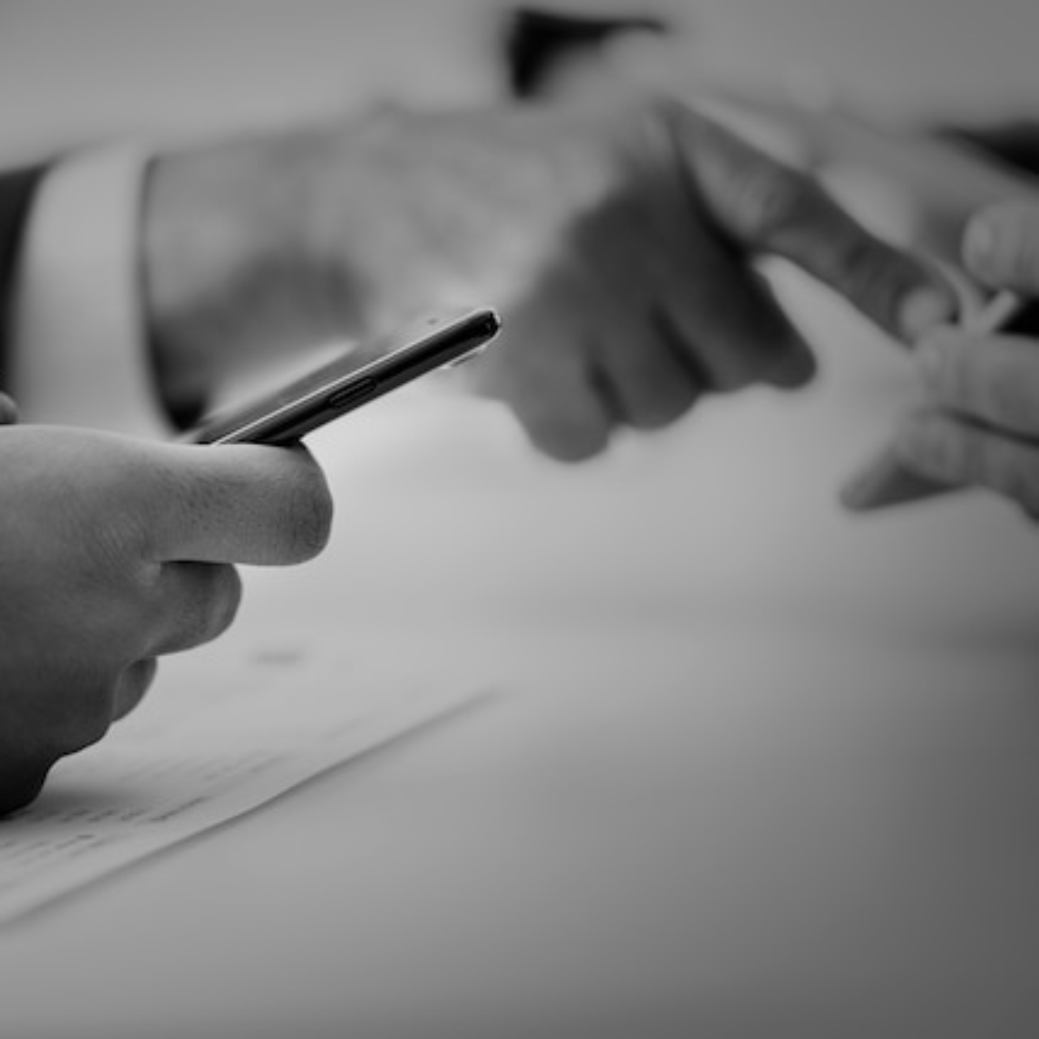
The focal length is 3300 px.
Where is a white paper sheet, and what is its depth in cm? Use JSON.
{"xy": [146, 787], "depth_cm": 61.3}
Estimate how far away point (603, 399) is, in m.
0.83
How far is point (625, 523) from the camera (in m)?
0.82
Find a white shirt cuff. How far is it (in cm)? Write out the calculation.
Position in the image: (83, 302)
Edges: (81, 423), (86, 151)
Apparent size = sqrt((86 - 81)**2 + (423 - 151)**2) = 272 px
Real size ~ 6.9 cm
Distance from the camera = focal length * real size / apparent size = 3300 * 6.9 / 272 = 83.7 cm
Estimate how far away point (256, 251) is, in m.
0.84
